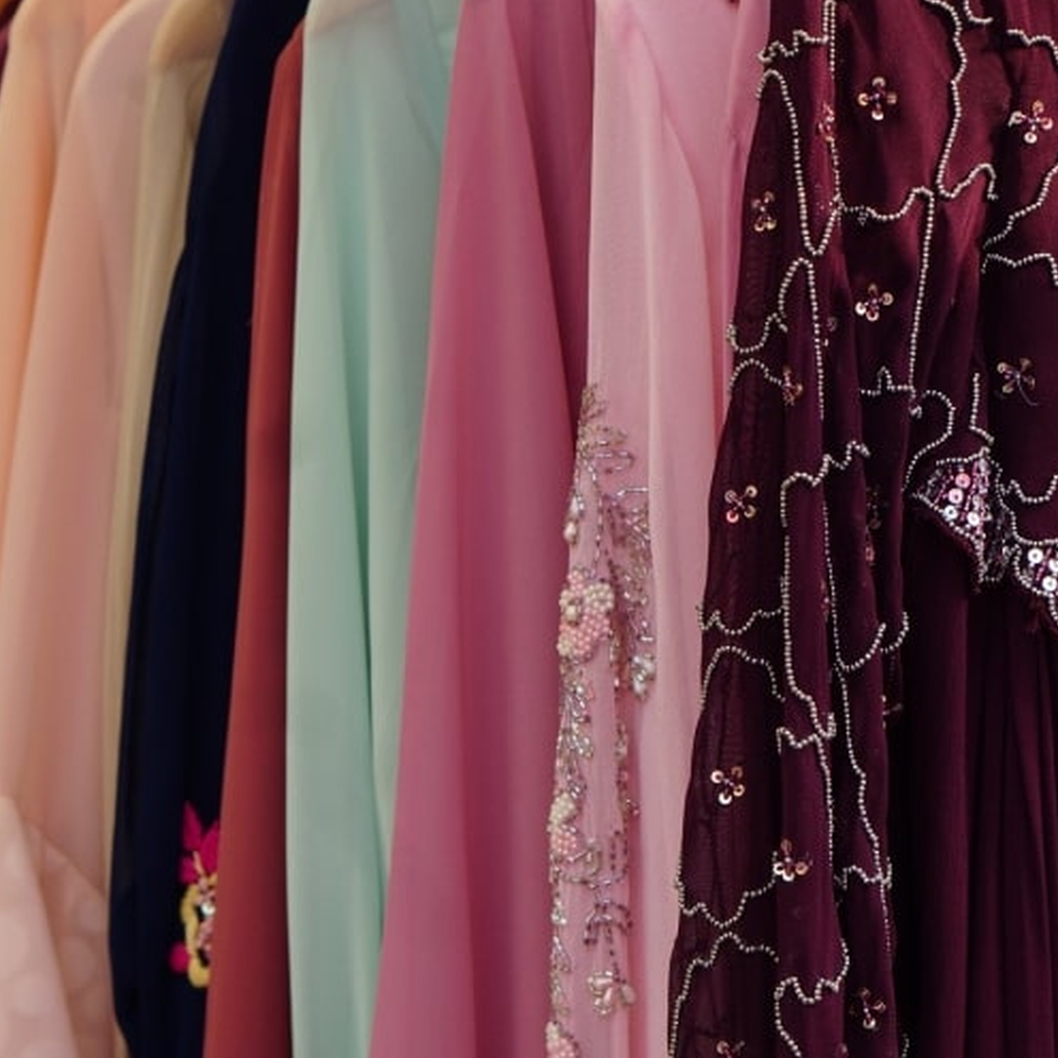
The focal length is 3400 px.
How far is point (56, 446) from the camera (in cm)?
168.2
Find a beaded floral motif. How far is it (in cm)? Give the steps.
Position in the image: (598, 726)
Edge pixels: (579, 1048), (598, 393)
Span in pixels = sqrt((598 - 579)^2 + (1048 - 393)^2) = 655 px
Actual span: about 27.4 cm
Depth = focal length * actual span / span in pixels = 3400 * 27.4 / 655 = 142.2 cm
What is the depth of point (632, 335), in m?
1.426
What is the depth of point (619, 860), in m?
1.420
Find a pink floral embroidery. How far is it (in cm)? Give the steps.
Position in the image: (197, 899)
Edge pixels: (193, 805), (197, 986)
Span in pixels = sqrt((197 - 193)^2 + (986 - 805)^2) = 181 px
Actual span: about 8.6 cm
Depth = focal length * actual span / span in pixels = 3400 * 8.6 / 181 = 161.5 cm
